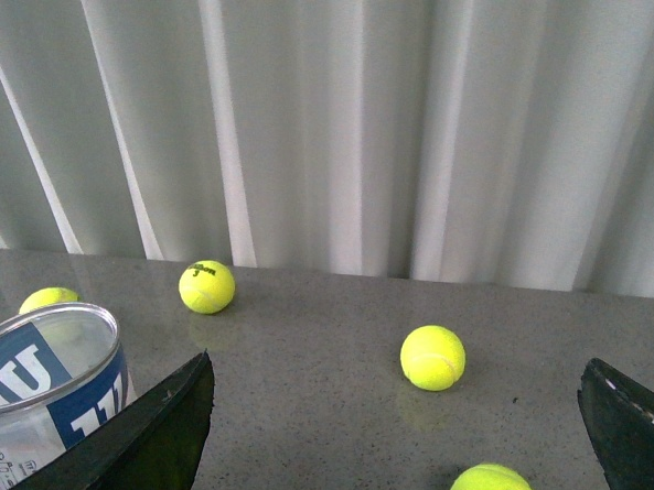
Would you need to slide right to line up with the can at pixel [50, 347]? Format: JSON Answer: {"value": false}
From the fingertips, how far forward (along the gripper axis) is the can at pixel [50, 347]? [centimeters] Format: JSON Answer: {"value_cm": 8.6}
